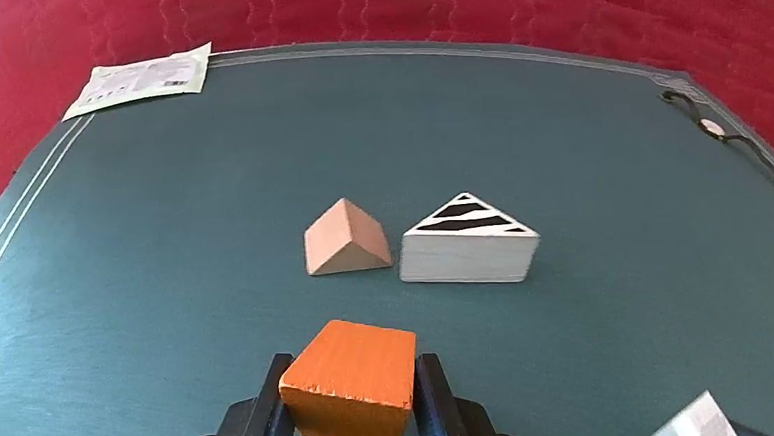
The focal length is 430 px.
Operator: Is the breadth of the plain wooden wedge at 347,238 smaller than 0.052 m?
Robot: yes
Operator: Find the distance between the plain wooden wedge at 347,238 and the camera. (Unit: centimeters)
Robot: 18.5 cm
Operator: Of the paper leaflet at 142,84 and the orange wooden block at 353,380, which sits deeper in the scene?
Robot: the paper leaflet
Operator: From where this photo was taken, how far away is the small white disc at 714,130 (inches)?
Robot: 12.6 in
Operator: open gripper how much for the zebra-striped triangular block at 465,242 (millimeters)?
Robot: 40 mm
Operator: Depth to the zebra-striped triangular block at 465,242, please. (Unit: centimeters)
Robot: 17.4 cm
